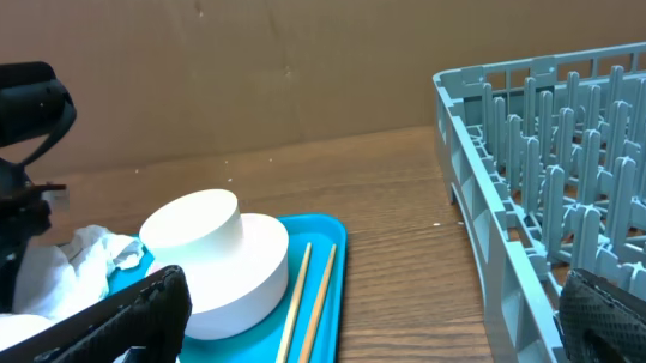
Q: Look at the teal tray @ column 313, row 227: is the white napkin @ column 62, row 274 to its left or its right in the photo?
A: left
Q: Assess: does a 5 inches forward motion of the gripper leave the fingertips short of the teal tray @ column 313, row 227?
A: Yep.
